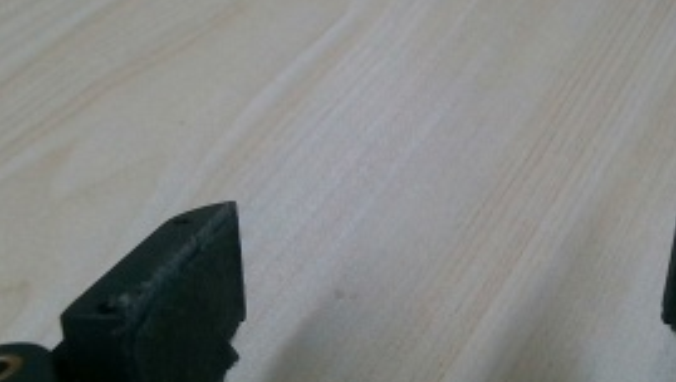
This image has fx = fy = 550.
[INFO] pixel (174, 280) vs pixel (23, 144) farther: Pixel (23, 144).
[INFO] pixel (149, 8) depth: 18 cm.
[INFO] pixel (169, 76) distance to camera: 16 cm.
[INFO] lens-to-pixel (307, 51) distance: 16 cm.
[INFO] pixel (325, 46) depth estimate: 16 cm.
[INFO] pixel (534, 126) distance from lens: 15 cm.
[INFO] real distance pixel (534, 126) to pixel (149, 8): 12 cm.
